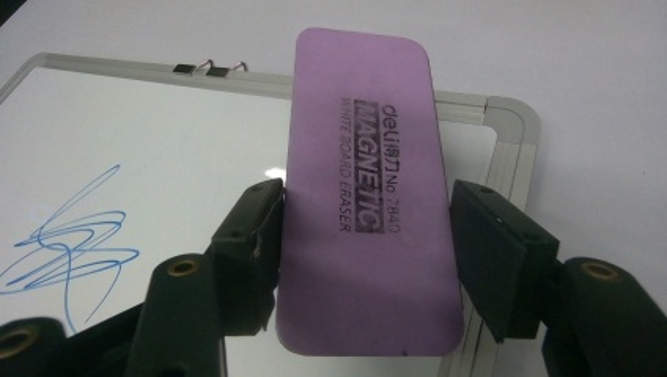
(1) Given 210 mm, is pixel (x=529, y=181) nearer the camera than that?
Solution: yes
(2) Could you work out the distance between the purple eraser at (x=365, y=189) and pixel (x=288, y=319) (mm)? Leave out the unit.
Solution: 40
(3) Verify: the purple eraser at (x=365, y=189) has smaller depth from the camera than pixel (x=560, y=283).
Solution: no
(4) Of pixel (x=261, y=211) and pixel (x=656, y=270), which lies nearer to the camera?
Solution: pixel (x=261, y=211)
(5) depth of pixel (x=450, y=212)
Measure in mm. Leave out the unit.
Solution: 97
